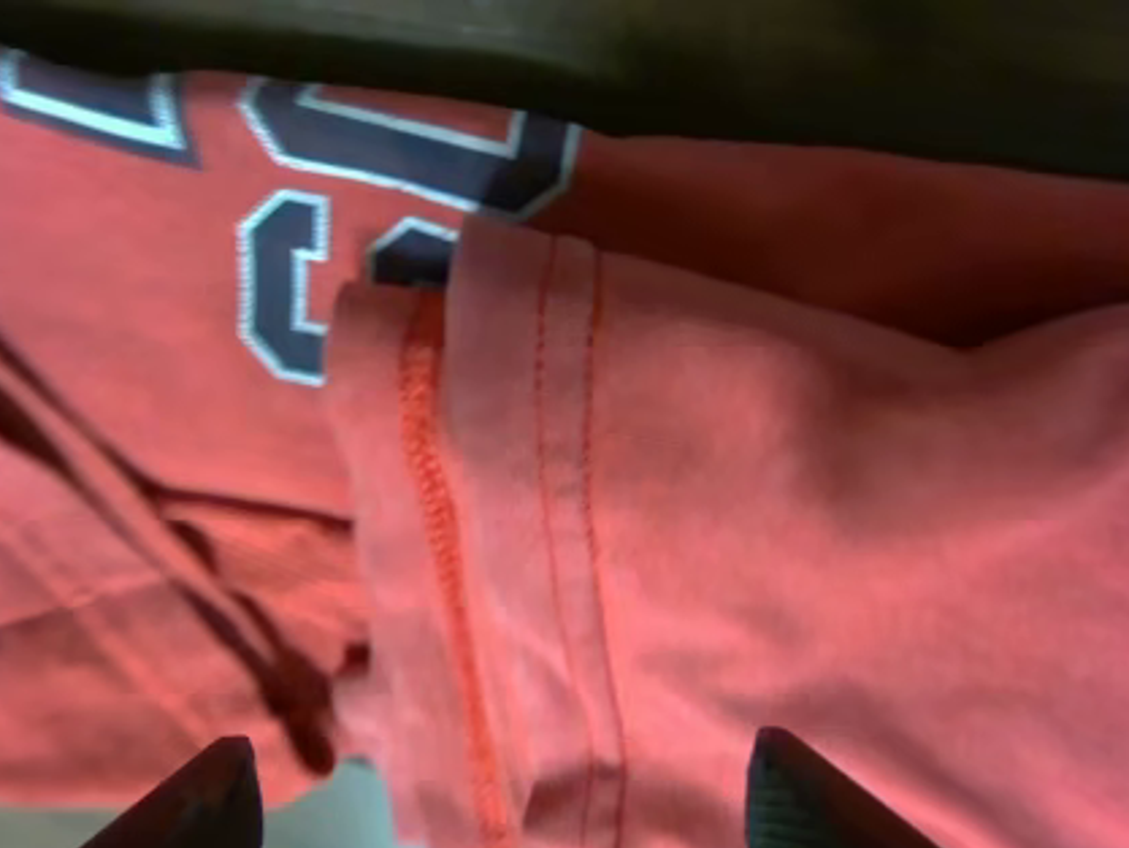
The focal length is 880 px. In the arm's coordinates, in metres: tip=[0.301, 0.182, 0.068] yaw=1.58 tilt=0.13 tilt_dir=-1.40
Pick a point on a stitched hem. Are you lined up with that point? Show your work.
Stitched hem: pixel (483, 545)
Spot straight below the gripper: (530, 617)
Error right in the image ≈ -0.007 m
Error up in the image ≈ 0.011 m
Image right, in the arm's axes = (cos(yaw), sin(yaw)) = (cos(1.58), sin(1.58)) = (-0.009, 1.000)
Image up, in the arm's axes = (-sin(yaw), cos(yaw)) = (-1.000, -0.009)
Move = error right · image right + error up · image up = -0.007 · (-0.009, 1.000) + 0.011 · (-1.000, -0.009) = (-0.011, -0.007) m
New position = tip + move = (0.301, 0.182) + (-0.011, -0.007) = (0.290, 0.175) m
Distance to move = √((-0.011)² + (-0.007)²) = 0.013 m
Lined up (within 0.02 m)? 0.013 < 0.02, so yes
